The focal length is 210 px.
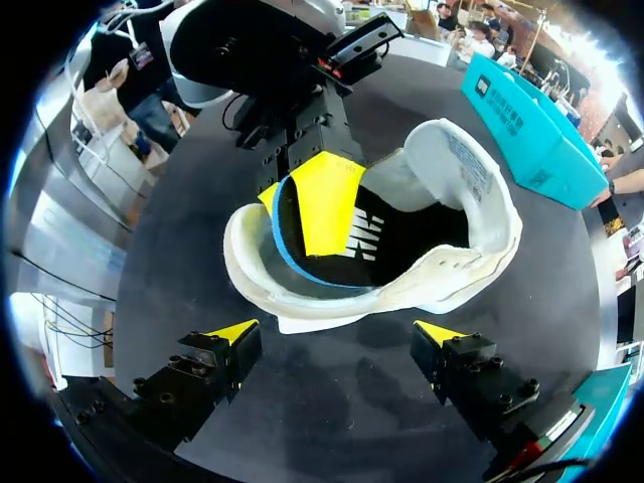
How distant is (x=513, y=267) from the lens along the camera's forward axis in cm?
20.9

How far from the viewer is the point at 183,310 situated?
7.39 inches

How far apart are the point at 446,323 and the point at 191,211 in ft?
1.105

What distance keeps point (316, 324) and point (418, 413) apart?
0.468ft

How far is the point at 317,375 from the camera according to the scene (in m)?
0.171

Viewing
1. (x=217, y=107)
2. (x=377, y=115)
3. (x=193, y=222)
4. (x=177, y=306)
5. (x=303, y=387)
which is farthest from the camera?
(x=217, y=107)

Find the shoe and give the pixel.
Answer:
(473, 181)

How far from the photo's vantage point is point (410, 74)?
0.400 m

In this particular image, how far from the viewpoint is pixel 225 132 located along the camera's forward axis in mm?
295

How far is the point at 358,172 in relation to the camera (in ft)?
0.268

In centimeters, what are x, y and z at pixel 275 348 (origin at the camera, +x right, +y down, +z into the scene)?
(-5.8, 9.6, 17.9)

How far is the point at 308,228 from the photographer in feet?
0.266

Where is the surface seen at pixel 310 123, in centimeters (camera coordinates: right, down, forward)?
(-1.1, -5.3, 7.8)

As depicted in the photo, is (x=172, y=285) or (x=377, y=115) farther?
(x=377, y=115)

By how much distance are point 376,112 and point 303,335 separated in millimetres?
359

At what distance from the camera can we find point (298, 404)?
0.522 ft

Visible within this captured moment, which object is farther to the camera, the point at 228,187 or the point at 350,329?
the point at 228,187

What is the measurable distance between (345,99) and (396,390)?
0.451 meters

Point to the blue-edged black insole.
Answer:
(403, 236)
